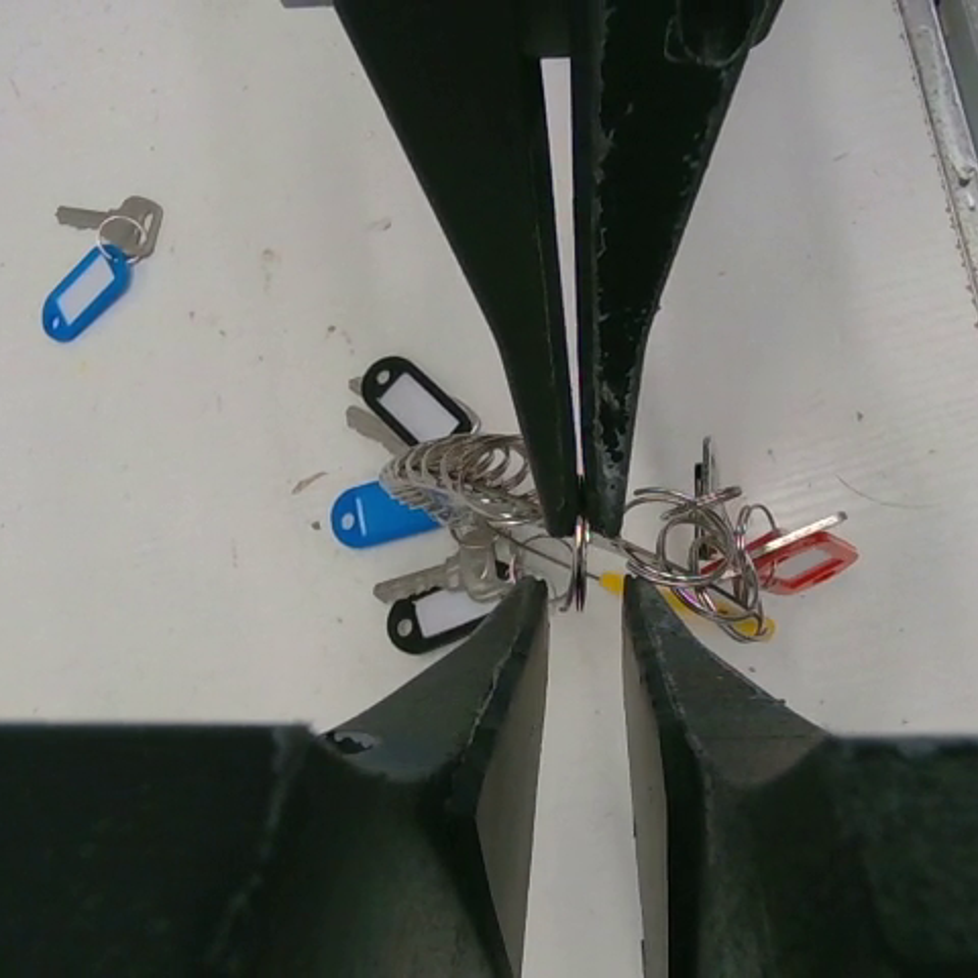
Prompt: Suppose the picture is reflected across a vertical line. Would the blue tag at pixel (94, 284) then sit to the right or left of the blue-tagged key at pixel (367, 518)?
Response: Right.

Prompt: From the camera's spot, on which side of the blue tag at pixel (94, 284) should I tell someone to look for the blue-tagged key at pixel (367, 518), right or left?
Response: Right.

